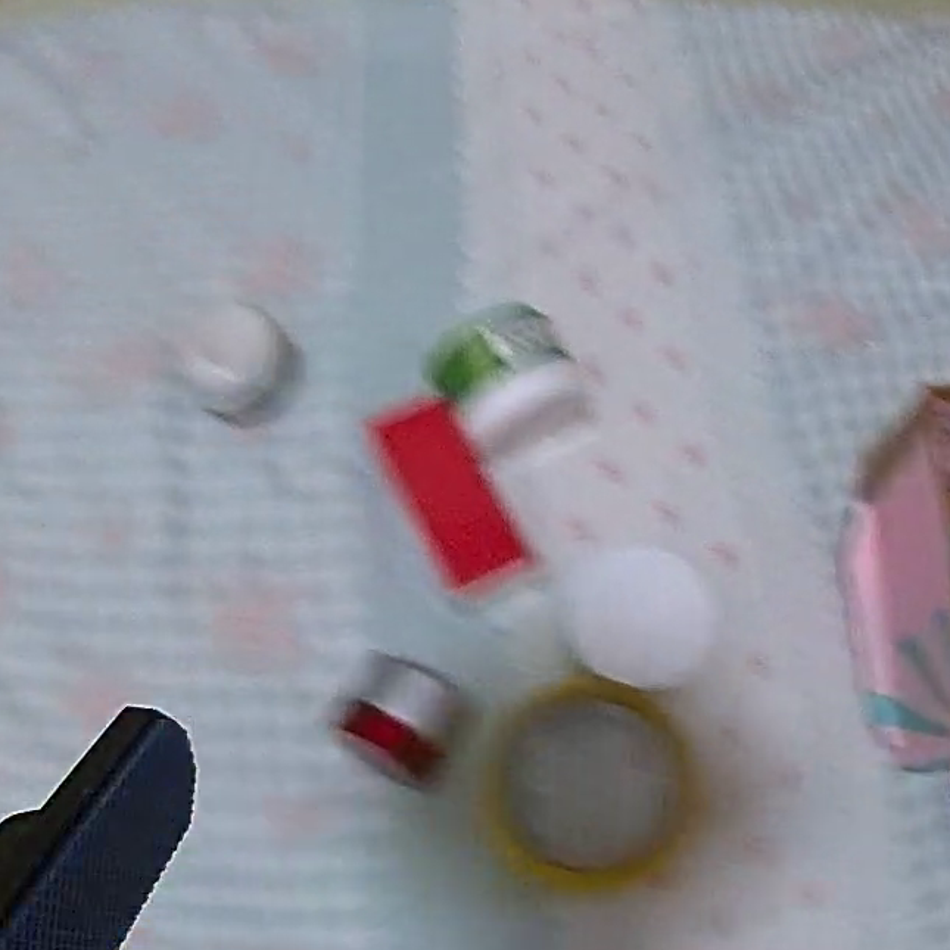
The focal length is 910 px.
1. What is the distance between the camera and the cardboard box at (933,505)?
40.1 centimeters
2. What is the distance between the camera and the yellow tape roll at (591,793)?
41.6 centimeters
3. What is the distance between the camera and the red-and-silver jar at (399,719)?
37.9 centimeters
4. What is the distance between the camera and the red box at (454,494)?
43.9 centimeters
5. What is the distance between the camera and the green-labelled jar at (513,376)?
44.3 centimeters
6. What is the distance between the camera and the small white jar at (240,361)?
45.2 centimeters
